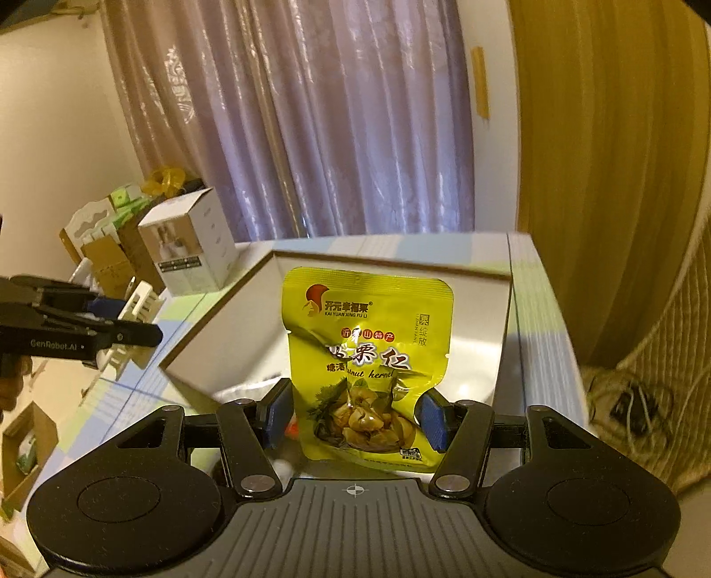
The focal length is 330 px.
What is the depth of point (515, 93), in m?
0.461
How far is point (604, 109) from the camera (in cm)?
40.3
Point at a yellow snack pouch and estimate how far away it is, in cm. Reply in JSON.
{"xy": [369, 340], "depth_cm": 14.0}
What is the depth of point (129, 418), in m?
0.420
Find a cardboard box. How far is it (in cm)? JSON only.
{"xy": [186, 233], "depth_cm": 55.6}
